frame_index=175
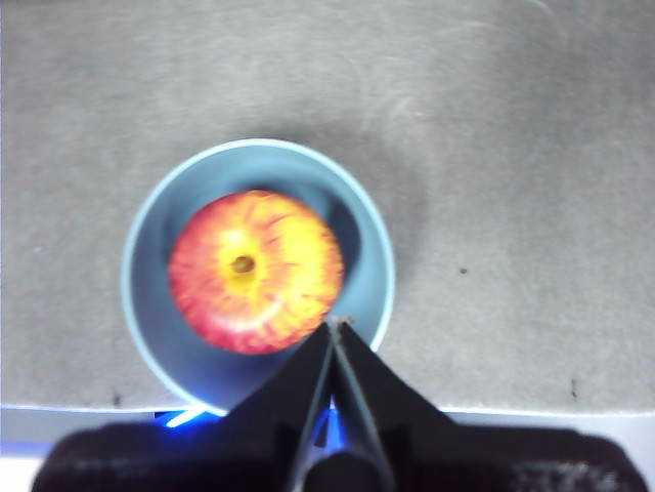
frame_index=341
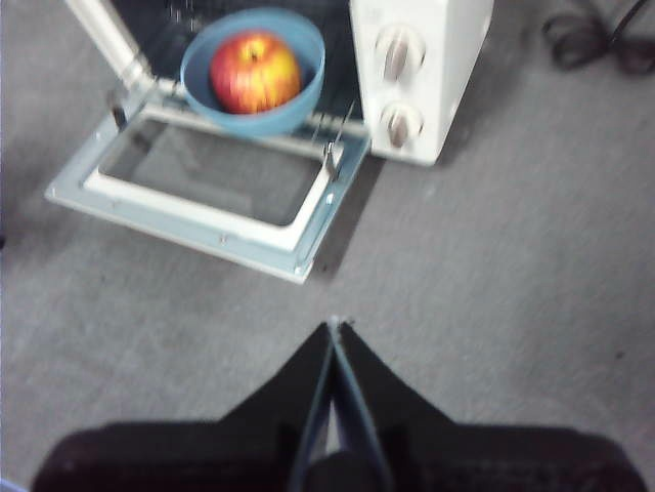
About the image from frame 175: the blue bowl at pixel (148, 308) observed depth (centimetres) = 21.4
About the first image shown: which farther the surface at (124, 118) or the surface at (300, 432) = surface at (124, 118)
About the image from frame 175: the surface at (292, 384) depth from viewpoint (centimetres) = 9.2
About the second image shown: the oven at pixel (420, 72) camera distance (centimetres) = 34.8
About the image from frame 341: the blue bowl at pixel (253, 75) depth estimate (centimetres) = 35.9
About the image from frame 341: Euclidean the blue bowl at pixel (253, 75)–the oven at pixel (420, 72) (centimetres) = 12.8
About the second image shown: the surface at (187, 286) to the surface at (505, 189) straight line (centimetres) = 31.8
